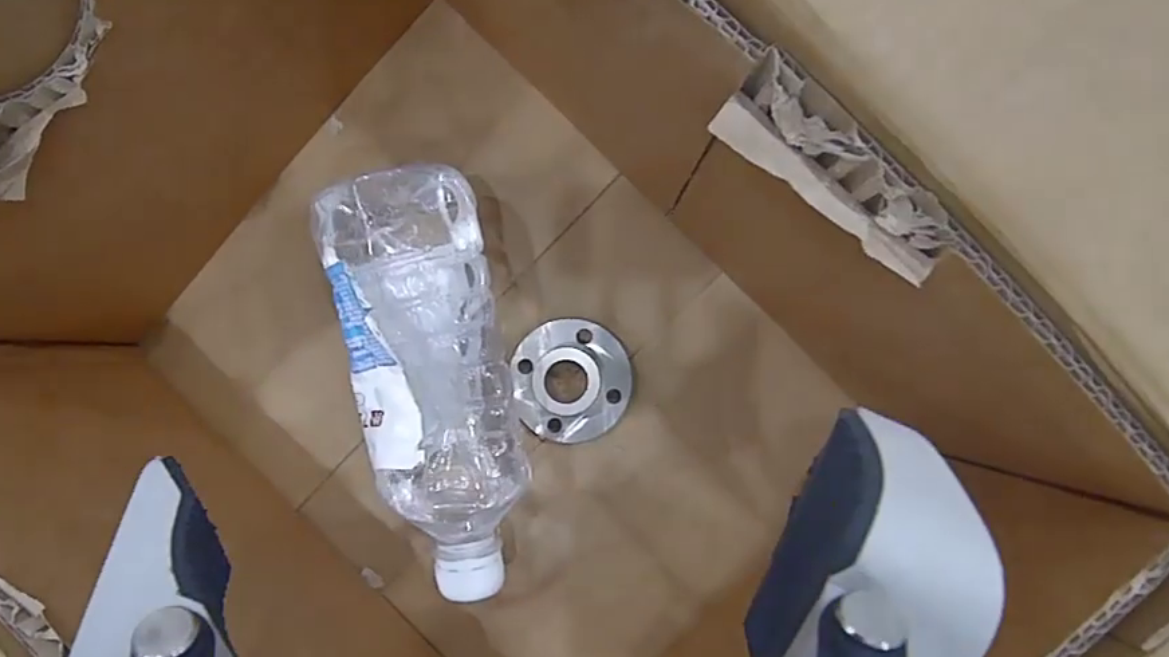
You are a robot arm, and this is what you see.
In photo terms, if a rope tied to the cardboard box seen at 52,50 is pulled leftwards, does the cardboard box seen at 52,50 move toward the centre or away from the centre?
Answer: away from the centre
If the cardboard box seen at 52,50 gets towed away from the middle of the image, which side goes first, right or left?
Answer: left
Would the bottle seen at 398,236 be on the right or left hand side of a person looking over the camera's shoulder?
Answer: left
In top-left-origin pixel coordinates, is the y of the round metal flange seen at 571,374 minus the y of the bottle seen at 398,236 positive or negative?
Answer: positive
